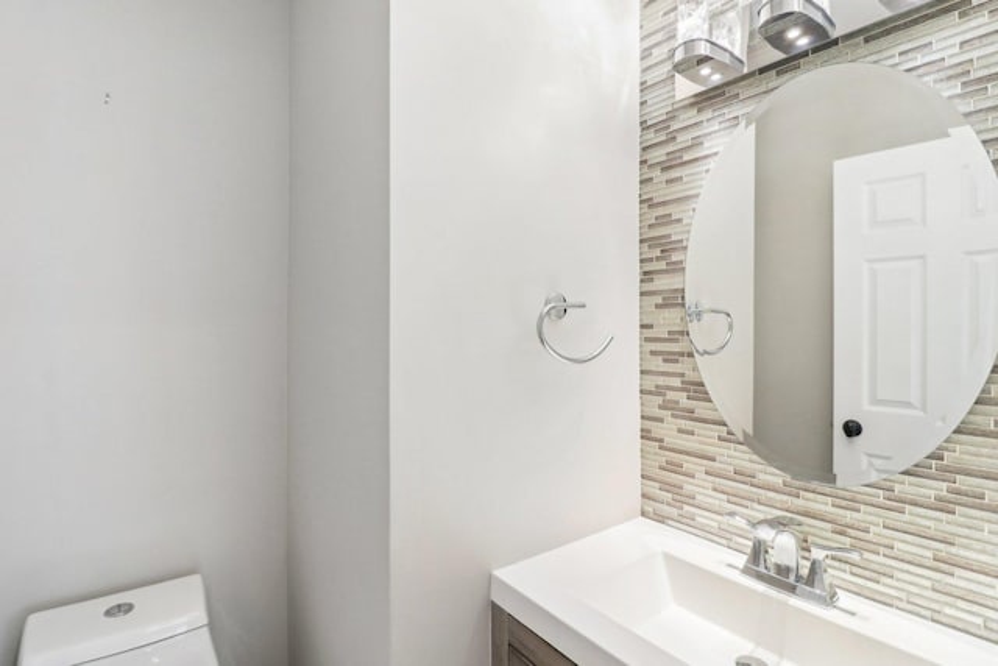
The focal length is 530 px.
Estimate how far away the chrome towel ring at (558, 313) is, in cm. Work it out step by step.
Edge pixels: (546, 297), (598, 358)
Real size ≈ 17.0 cm
Size in the image = √((598 − 546)² + (358 − 297)²) = 80 px
Depth = focal length × real size / size in the image = 530 × 17.0 / 80 = 112.6 cm
